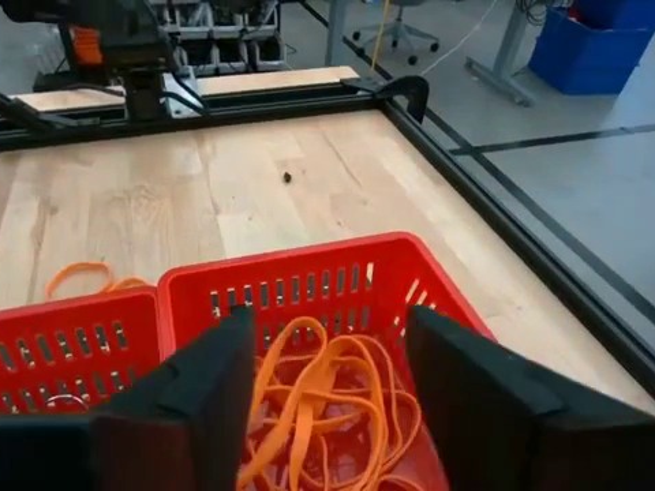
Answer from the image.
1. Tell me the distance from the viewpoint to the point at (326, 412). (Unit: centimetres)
The point at (326, 412) appears at a camera distance of 18.9 centimetres.
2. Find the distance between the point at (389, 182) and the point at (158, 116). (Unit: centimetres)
The distance separating the point at (389, 182) and the point at (158, 116) is roughly 34.1 centimetres.
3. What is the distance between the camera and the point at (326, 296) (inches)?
The distance from the camera to the point at (326, 296) is 8.0 inches.
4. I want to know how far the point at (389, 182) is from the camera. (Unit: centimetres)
In camera coordinates, the point at (389, 182) has a depth of 57.7 centimetres.
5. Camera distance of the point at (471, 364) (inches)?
Seen from the camera, the point at (471, 364) lies at a depth of 3.0 inches.
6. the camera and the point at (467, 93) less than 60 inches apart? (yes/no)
No
